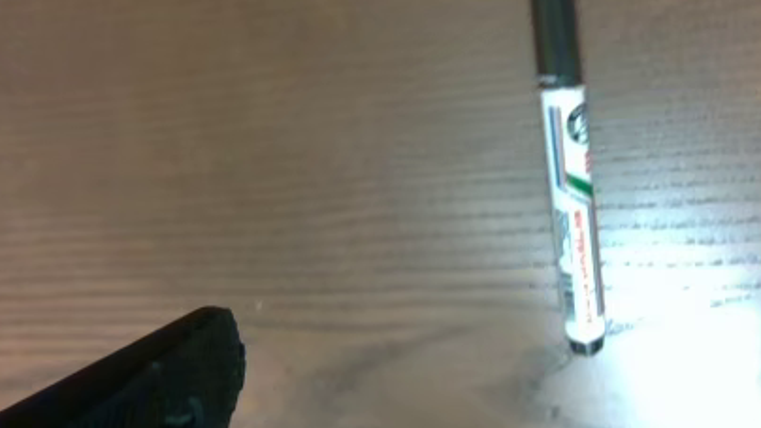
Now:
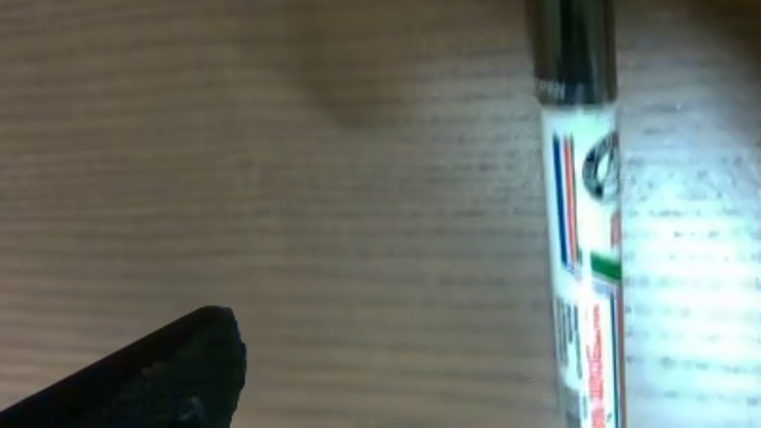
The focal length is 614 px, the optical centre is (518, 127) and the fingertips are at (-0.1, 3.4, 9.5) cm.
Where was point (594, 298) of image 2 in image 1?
[577, 206]
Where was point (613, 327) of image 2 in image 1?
[590, 225]
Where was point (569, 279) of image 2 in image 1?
[562, 196]
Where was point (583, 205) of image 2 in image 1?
[568, 147]
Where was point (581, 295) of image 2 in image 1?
[569, 205]
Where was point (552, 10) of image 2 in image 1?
[546, 36]
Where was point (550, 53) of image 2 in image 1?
[546, 60]
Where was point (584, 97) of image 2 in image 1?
[565, 82]
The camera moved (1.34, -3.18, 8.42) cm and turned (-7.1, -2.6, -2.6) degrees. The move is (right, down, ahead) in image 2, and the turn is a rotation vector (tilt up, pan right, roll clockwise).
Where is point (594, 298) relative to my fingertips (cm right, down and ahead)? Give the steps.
Match in image 1: (577, 206)
Lens distortion: small
Corrected for the turn = (577, 206) rotated by (7.1, 2.6, 2.6) degrees = (603, 133)
Parallax in y = 133 − 298 = -165 px
Pixels from centre = 133 − 127 = 6 px
Depth = (focal length × move down − pixels from centre × move ahead) / parallax = (614 × (-3.18) − 6 × 8.42) / (-165) = (-1952.52 − 50.52) / (-165) = -2003.04 / (-165) = 12.1 cm
Right of the camera = (x − centre x) × depth / focal length = (594 − 518) × 12.1 / 614 = 1.5 cm
Down from the camera = (y − centre y) × depth / focal length = (298 − 127) × 12.1 / 614 = 3.4 cm
Offset = (right, down, depth) − fingertips = (1.5, 3.4, 12.1) − (-0.1, 3.4, 9.5) = (1.6, 0.0, 2.6) cm
Between the fingers? no
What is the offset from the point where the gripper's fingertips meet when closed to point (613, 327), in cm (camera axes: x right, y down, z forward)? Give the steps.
Match in image 1: (590, 225)
Lens distortion: small
Corrected for the turn = (590, 225) rotated by (7.1, 2.6, 2.6) degrees = (615, 152)
Parallax in y = 152 − 327 = -175 px
Pixels from centre = 152 − 127 = 25 px
Depth = (focal length × move down − pixels from centre × move ahead) / parallax = (614 × (-3.18) − 25 × 8.42) / (-175) = (-1952.52 − 210.5) / (-175) = -2163.02 / (-175) = 12.4 cm
Right of the camera = (x − centre x) × depth / focal length = (613 − 518) × 12.4 / 614 = 1.9 cm
Down from the camera = (y − centre y) × depth / focal length = (327 − 127) × 12.4 / 614 = 4.0 cm
Offset = (right, down, depth) − fingertips = (1.9, 4.0, 12.4) − (-0.1, 3.4, 9.5) = (2.0, 0.6, 2.9) cm
Between the fingers? no
